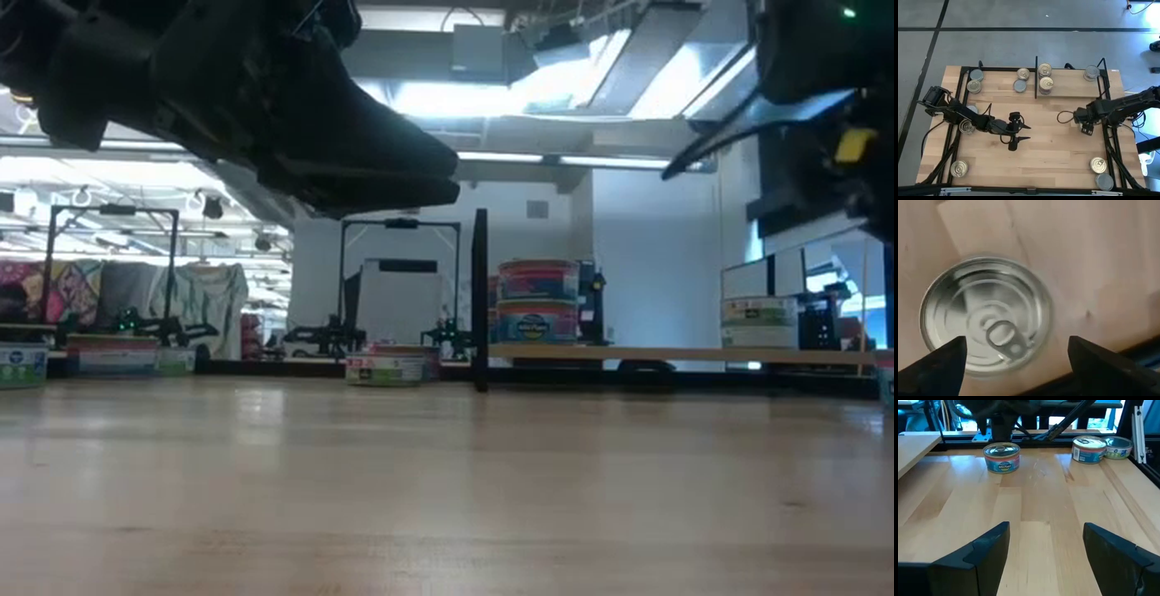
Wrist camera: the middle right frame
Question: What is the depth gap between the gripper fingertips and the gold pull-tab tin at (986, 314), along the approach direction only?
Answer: 6 cm more.

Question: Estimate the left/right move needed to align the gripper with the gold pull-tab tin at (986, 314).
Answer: 2 cm to the left to line up with the gold pull-tab tin at (986, 314).

